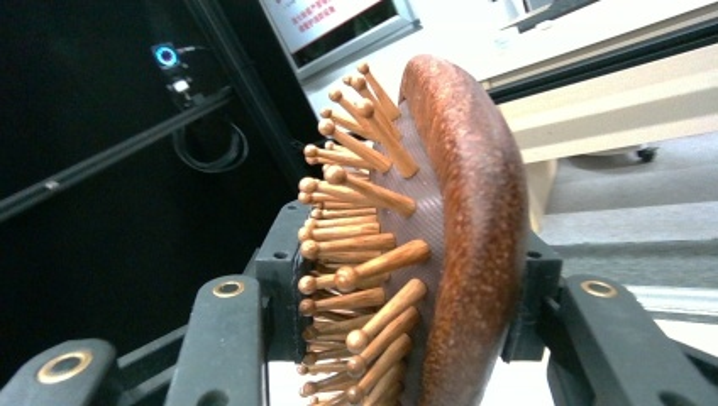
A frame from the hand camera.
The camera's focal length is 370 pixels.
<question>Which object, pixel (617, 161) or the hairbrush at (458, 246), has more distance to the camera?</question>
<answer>Pixel (617, 161) lies farther out.</answer>
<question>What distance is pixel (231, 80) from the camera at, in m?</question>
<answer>1.346 metres or so.</answer>
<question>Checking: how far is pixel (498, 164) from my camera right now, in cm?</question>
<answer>Depth: 6.2 centimetres.</answer>
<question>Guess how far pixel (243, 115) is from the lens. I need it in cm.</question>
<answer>Approximately 145.3 centimetres.</answer>
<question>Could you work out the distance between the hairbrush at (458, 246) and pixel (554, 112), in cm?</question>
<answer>Around 133.9 centimetres, point to point.</answer>
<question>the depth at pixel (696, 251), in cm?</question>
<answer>It's roughly 110.8 centimetres from the lens.</answer>
